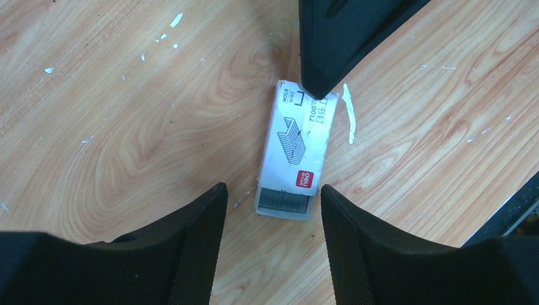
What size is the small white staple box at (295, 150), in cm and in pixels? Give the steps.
Real size ≈ 6.5 cm
Edges: (282, 217), (307, 93)
Apparent size = √((307 − 282)² + (217 − 93)²) = 126 px
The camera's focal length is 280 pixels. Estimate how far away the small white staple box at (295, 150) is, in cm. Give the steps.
Distance = focal length × real size ÷ apparent size = 280 × 6.5 ÷ 126 = 14.4 cm
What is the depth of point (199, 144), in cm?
15.0
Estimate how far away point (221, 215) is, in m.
0.133
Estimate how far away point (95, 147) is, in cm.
14.5
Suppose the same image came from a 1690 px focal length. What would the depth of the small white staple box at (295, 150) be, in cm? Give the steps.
Distance = focal length × real size ÷ apparent size = 1690 × 6.5 ÷ 126 = 87.2 cm
